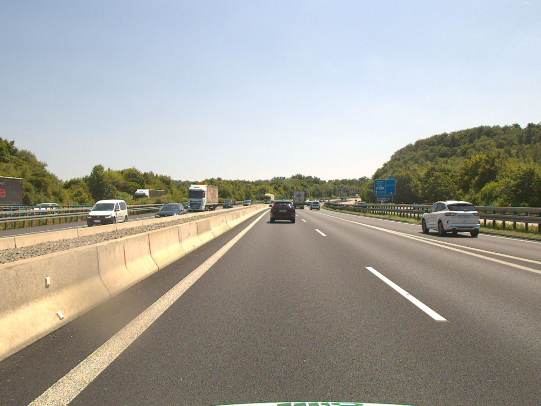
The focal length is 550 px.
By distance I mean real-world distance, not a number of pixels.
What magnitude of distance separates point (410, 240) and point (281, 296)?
14.5 metres

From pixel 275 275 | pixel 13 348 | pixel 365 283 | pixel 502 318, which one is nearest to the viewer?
pixel 13 348

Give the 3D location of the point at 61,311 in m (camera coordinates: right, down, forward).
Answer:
(-2.57, 1.27, 6.84)

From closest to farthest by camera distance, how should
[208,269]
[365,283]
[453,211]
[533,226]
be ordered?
[365,283]
[208,269]
[453,211]
[533,226]

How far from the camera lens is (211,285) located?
10.0 meters

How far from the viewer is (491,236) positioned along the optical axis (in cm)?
2574

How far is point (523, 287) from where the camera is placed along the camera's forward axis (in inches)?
395

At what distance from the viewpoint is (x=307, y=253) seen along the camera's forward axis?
1652cm

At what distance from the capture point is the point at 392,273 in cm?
1205

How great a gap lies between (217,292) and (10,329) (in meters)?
4.06

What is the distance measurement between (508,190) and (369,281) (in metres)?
64.7

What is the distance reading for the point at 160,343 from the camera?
19.8 feet

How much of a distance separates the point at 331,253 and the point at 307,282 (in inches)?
257

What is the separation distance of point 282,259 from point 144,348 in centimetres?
900

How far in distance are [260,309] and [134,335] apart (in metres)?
2.06

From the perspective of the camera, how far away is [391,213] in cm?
5688

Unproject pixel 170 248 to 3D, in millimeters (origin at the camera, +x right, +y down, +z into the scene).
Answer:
(-2547, 1124, 14123)

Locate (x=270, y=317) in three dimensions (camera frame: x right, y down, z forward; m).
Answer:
(0.00, 1.47, 7.34)

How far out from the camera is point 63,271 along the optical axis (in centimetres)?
715

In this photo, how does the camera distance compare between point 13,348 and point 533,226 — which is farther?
point 533,226

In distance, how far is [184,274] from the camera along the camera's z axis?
11672 mm

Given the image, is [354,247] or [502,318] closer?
[502,318]

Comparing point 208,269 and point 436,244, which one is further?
point 436,244
